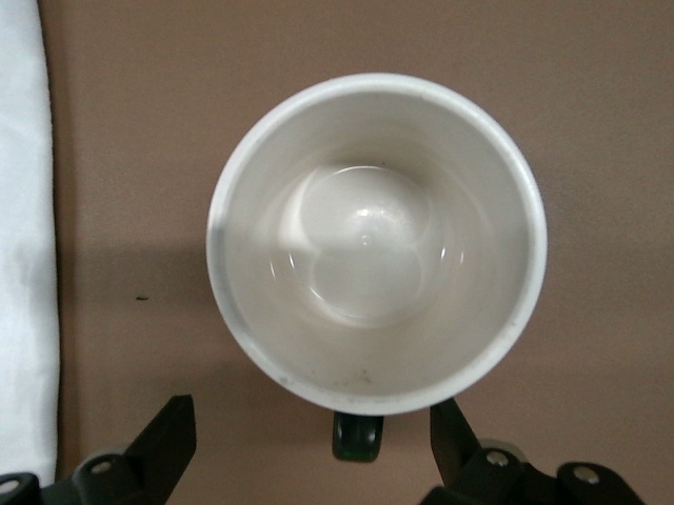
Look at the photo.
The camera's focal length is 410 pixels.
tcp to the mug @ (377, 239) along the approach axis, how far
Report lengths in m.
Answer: 0.040 m
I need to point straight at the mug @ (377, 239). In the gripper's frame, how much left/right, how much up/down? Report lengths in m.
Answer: 0.029 m to the right, then 0.063 m up
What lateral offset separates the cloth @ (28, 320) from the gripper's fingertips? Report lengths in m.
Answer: 0.146 m to the left
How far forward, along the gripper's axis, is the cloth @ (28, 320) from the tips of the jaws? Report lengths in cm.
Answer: 4.5 cm
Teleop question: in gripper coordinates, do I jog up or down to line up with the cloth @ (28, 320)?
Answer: up
